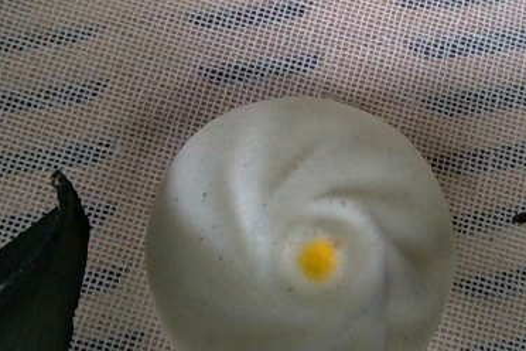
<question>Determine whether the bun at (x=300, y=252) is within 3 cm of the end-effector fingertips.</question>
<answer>yes</answer>
